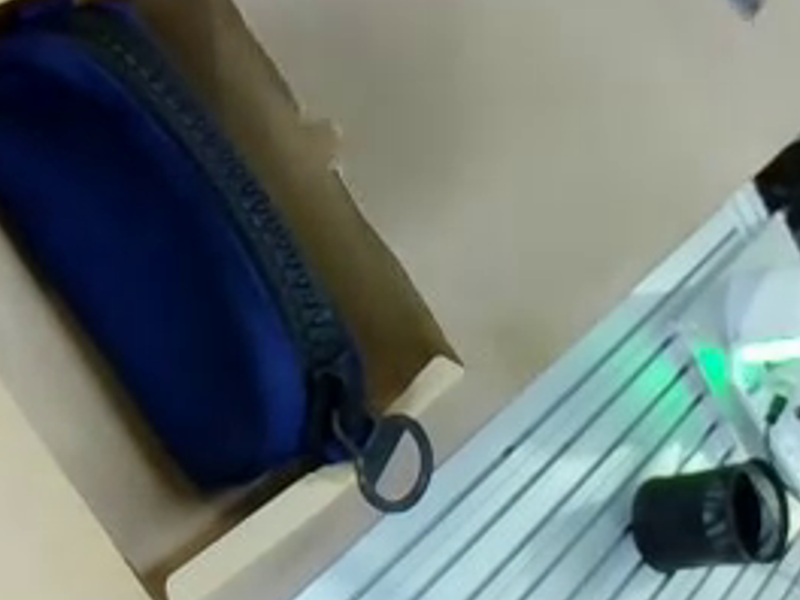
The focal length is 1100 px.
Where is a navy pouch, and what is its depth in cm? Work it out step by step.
Location: (80, 134)
Edges: (5, 32), (320, 463)
Span in pixels = √((320 − 5)² + (463 − 32)²) = 534 px
Real span ≈ 21.9 cm
Distance from the camera = focal length × real span / span in pixels = 1100 × 21.9 / 534 = 45.1 cm
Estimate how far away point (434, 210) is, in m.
0.599
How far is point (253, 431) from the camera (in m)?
0.442
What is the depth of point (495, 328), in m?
0.611
